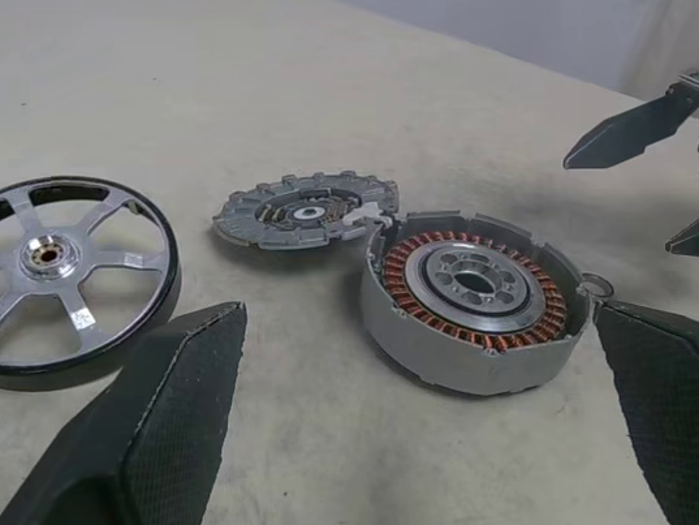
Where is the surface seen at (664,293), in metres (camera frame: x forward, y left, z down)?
(0.237, -0.150, 0.015)

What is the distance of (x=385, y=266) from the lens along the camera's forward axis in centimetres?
20.3

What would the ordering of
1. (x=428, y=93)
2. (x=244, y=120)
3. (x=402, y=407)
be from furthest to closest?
(x=428, y=93) → (x=244, y=120) → (x=402, y=407)

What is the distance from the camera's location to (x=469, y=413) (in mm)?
171

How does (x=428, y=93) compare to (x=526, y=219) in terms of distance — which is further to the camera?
(x=428, y=93)

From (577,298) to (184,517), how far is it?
0.167 meters

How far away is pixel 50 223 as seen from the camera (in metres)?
0.220

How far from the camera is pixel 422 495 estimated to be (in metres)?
0.147

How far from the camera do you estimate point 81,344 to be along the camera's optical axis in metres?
0.177

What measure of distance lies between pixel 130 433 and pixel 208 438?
0.90 inches

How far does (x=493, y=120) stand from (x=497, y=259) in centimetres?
21.7

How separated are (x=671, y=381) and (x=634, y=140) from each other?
9.13 inches

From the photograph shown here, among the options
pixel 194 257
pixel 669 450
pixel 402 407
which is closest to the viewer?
pixel 669 450

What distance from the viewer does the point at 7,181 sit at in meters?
0.247

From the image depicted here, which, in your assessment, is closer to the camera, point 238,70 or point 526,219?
point 526,219

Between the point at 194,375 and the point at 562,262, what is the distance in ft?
0.562

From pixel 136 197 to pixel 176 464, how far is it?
0.158m

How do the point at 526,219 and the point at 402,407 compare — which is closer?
the point at 402,407

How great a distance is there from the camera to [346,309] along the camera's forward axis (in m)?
0.206

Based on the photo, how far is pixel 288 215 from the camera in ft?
0.788

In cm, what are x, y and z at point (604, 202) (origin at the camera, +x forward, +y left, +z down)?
(30.3, -15.4, -3.6)

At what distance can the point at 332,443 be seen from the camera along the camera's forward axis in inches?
6.19

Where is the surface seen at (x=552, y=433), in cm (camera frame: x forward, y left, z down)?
(16.9, -6.8, 5.8)
